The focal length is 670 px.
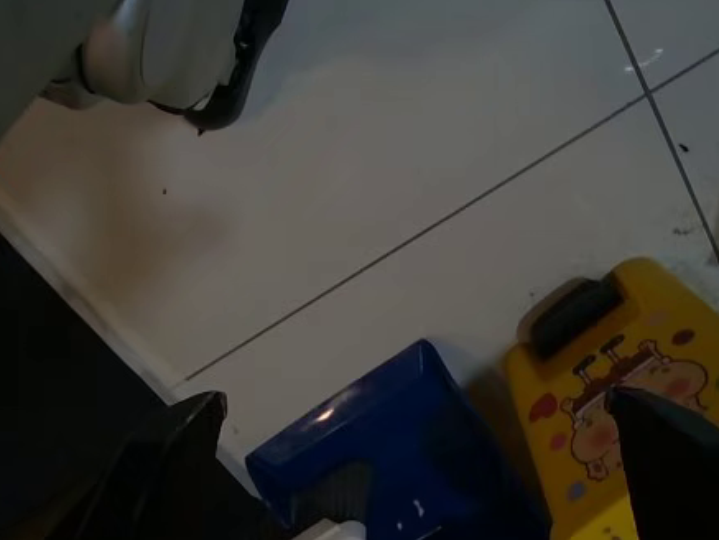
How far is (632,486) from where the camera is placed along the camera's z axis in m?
0.106

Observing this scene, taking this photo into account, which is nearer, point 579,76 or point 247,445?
point 579,76

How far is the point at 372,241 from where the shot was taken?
680mm

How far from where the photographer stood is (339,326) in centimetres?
72.0

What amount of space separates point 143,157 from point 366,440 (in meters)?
0.395

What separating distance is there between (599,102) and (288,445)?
500 mm

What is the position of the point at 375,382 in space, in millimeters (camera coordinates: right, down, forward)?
(18, 127, 738)

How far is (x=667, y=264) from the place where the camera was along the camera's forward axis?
2.234 feet

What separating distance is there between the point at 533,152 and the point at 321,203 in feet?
0.700

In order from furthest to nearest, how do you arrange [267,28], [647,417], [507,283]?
[507,283]
[267,28]
[647,417]

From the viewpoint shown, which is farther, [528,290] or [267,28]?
[528,290]

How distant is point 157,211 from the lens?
668 mm

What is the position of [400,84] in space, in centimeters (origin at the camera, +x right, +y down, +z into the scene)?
(3.8, -17.1, 62.1)

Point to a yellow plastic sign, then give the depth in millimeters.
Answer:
(589, 504), 469 millimeters

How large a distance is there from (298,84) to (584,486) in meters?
0.423

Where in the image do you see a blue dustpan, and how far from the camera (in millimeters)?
[402,498], 789 millimeters

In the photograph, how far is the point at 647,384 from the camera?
517mm

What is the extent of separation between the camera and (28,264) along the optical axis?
2.251ft

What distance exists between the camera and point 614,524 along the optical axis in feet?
1.483
